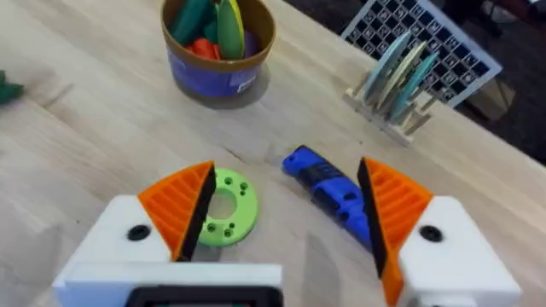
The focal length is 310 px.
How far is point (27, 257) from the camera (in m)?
0.30
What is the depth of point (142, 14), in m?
0.48
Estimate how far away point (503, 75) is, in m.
2.19
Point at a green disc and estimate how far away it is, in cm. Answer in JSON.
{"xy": [223, 205], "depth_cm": 36.8}
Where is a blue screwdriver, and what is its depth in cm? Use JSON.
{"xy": [328, 191], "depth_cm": 37.9}
